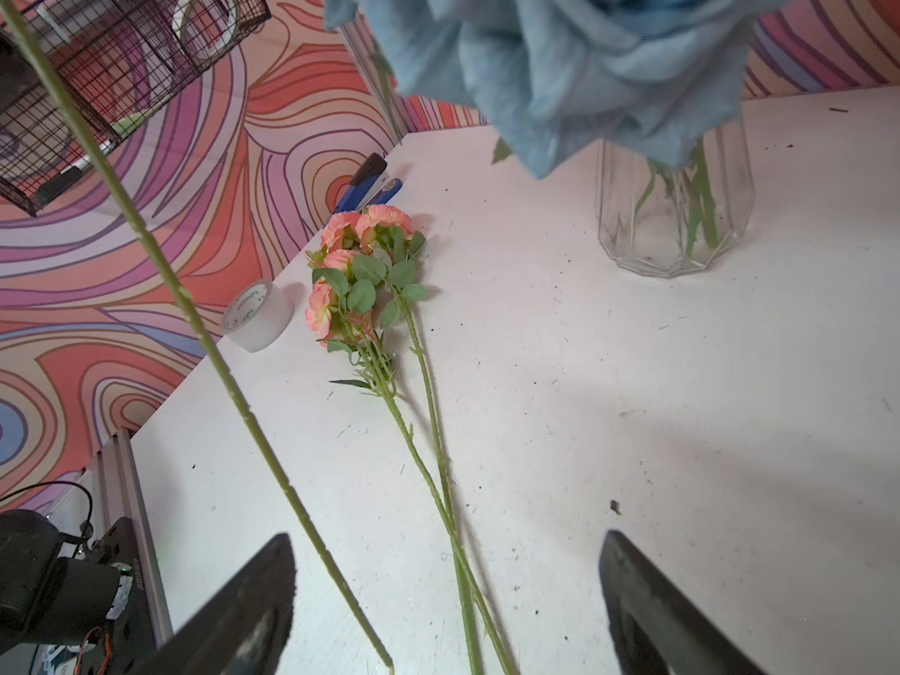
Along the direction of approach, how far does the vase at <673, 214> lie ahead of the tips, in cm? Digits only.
23.1

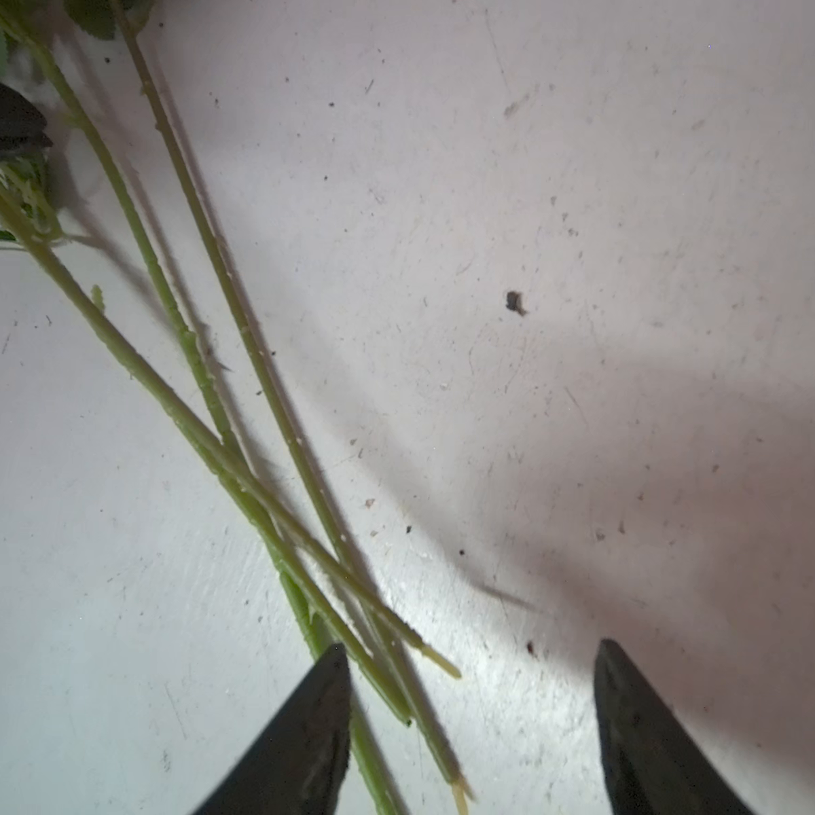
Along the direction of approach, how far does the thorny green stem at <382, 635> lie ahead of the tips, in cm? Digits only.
3.8

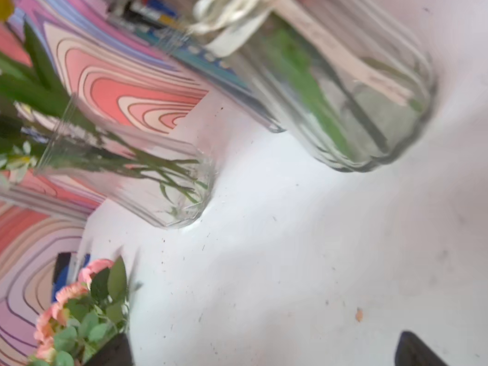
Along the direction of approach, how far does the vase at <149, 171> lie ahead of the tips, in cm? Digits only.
26.7

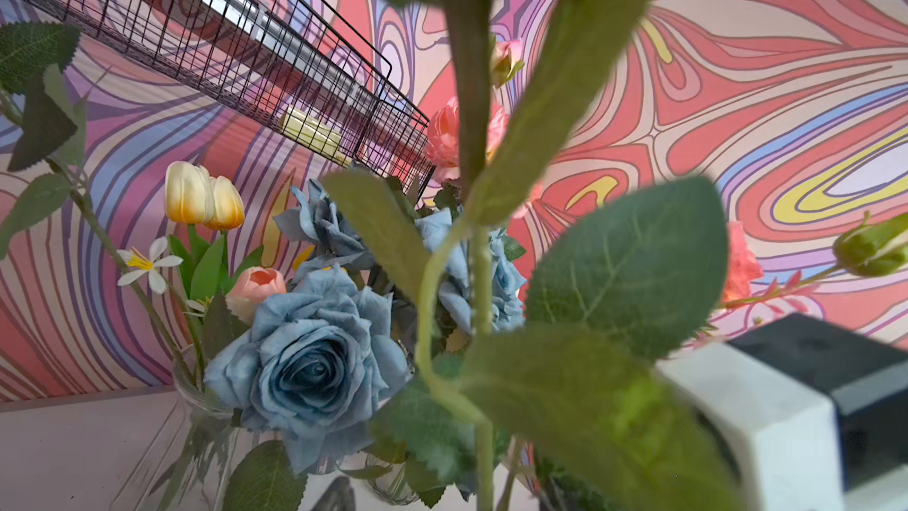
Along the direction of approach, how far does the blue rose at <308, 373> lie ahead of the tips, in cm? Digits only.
7.1

